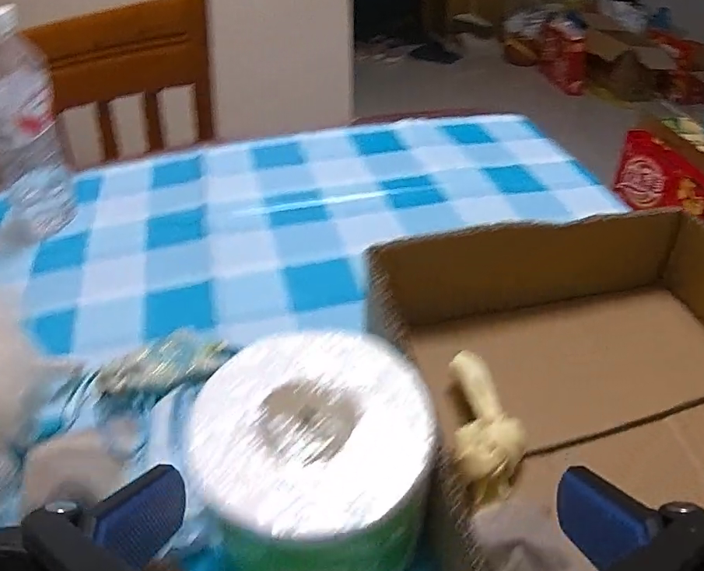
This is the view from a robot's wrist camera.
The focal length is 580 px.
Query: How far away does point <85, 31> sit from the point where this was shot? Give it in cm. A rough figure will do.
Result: 80
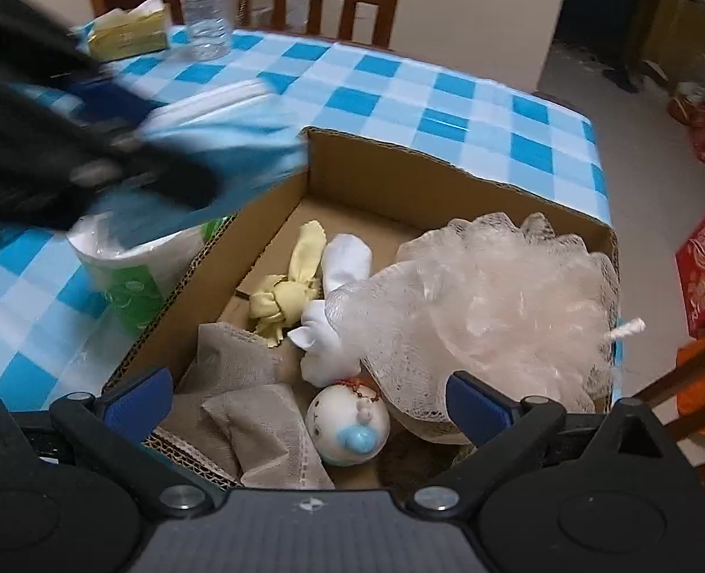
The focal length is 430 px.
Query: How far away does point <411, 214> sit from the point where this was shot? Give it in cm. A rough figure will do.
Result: 34
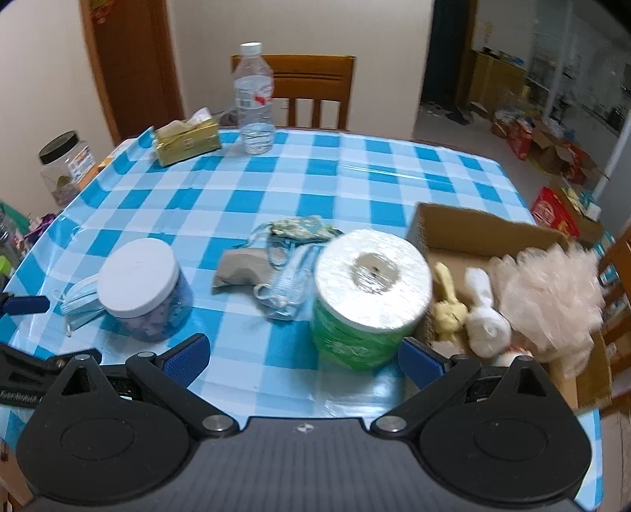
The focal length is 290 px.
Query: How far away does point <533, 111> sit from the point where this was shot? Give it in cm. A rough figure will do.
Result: 240
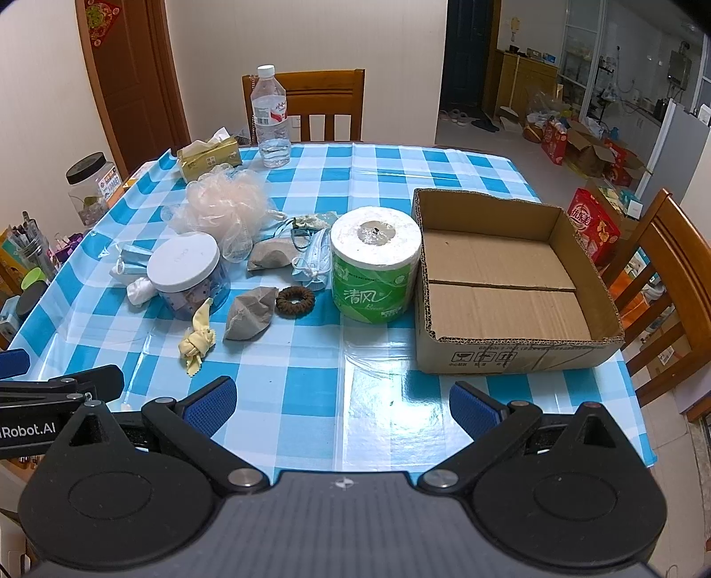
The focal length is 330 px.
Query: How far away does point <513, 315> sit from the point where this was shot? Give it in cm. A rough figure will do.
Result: 38
